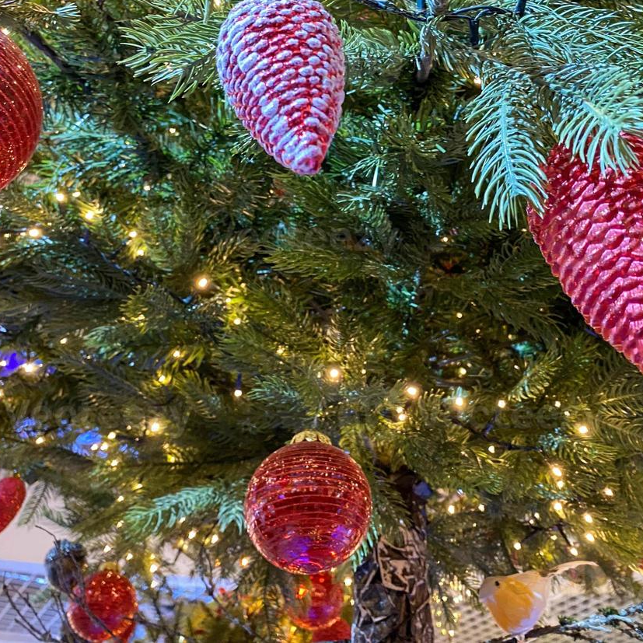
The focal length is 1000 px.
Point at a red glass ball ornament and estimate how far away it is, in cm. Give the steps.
Pixel: (308, 507)
Endpoints: (290, 572), (326, 442)
Size in pixels = sqrt((326 - 290)^2 + (572 - 442)^2) = 135 px
True size: about 10.8 cm
Depth = focal length * true size / size in pixels = 1000 * 10.8 / 135 = 80.0 cm
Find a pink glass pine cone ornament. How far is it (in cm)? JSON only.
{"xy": [627, 252], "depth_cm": 50.8}
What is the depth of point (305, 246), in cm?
89.6
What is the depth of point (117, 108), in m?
0.94
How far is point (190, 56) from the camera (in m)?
0.62
